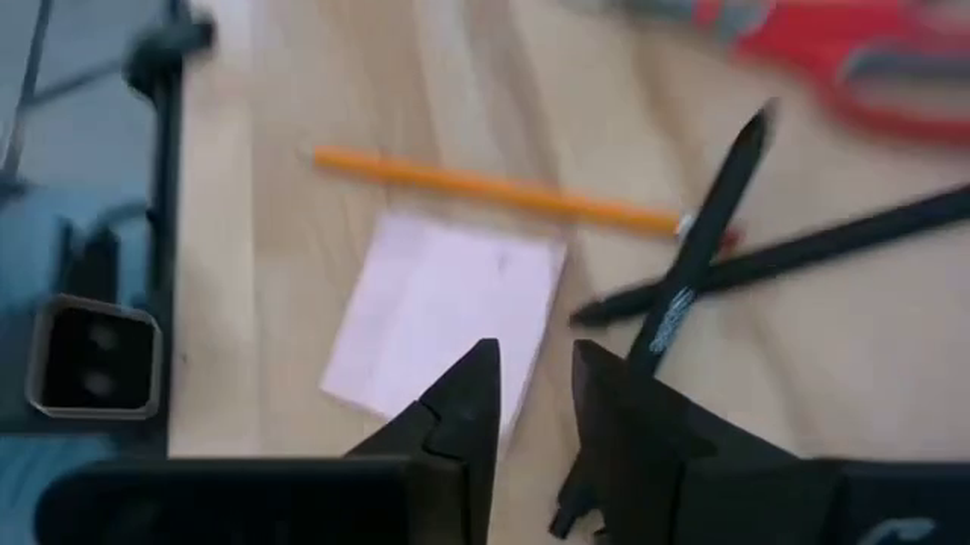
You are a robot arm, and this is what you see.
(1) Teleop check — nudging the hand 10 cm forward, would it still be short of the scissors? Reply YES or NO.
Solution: NO
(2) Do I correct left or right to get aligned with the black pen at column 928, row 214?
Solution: right
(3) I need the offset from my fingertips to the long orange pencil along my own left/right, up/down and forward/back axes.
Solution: left: 1.2 cm, up: 2.0 cm, forward: 9.3 cm
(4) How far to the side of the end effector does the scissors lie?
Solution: right: 11.0 cm
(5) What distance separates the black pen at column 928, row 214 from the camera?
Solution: 14.1 cm
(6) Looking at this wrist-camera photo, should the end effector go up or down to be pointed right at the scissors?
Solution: up
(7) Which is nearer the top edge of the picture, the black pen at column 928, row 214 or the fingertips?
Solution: the black pen at column 928, row 214
